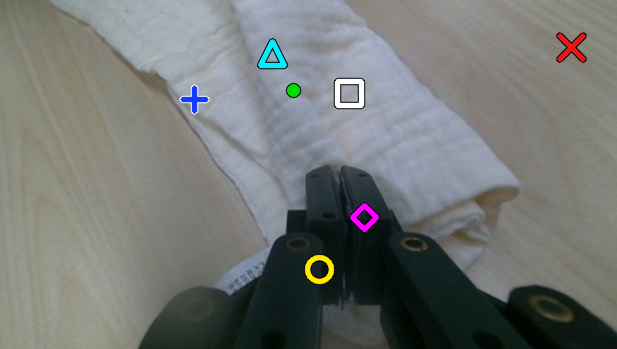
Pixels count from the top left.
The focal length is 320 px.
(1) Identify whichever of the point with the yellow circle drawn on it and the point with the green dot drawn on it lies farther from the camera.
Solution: I'd go with the point with the green dot drawn on it.
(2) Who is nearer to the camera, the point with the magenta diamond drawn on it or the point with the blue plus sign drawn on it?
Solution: I'd say the point with the magenta diamond drawn on it.
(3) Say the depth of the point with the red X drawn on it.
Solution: Somewhere near 13.0 centimetres.
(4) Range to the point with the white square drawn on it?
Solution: 12.0 centimetres.
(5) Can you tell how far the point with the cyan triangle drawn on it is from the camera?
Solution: Approximately 13.3 centimetres.
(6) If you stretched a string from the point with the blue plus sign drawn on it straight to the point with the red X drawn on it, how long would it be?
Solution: Just about 15.9 centimetres.
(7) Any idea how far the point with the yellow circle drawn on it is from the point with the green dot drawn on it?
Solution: About 7.8 centimetres, straight-line.
